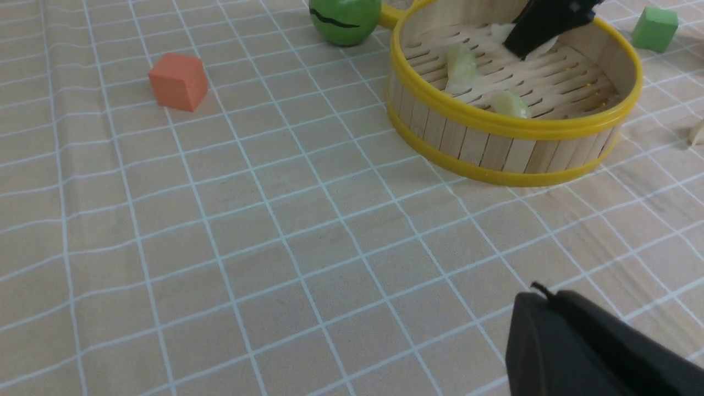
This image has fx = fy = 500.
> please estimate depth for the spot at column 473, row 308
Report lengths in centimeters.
Estimated at 34.0 centimeters.
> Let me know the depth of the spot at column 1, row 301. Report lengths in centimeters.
Approximately 32.6 centimeters.
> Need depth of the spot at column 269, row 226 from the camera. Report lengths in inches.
Close to 14.8 inches.
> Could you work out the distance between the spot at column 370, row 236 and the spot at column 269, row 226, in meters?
Close to 0.078 meters.
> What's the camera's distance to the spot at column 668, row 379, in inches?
It's roughly 3.1 inches from the lens.
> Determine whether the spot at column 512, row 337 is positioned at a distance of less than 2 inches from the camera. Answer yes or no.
No.
